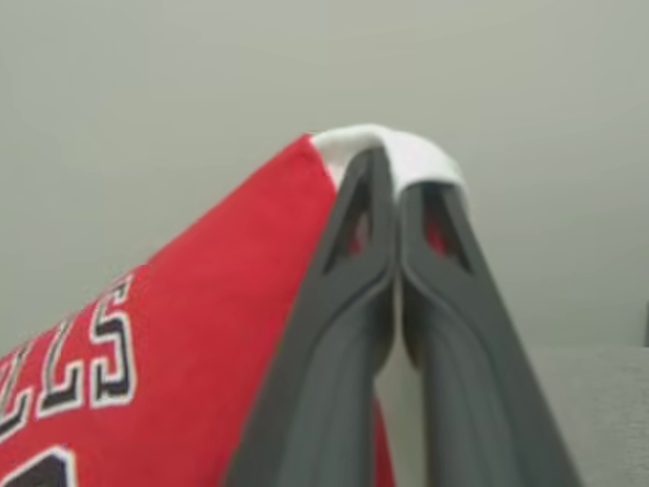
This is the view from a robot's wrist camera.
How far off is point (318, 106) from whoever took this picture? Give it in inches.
26.3 in

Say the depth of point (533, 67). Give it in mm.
601 mm

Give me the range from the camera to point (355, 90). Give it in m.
0.653 m

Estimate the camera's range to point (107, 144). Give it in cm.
74.5 cm

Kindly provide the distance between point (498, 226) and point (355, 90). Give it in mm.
202 mm

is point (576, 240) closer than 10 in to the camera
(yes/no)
no

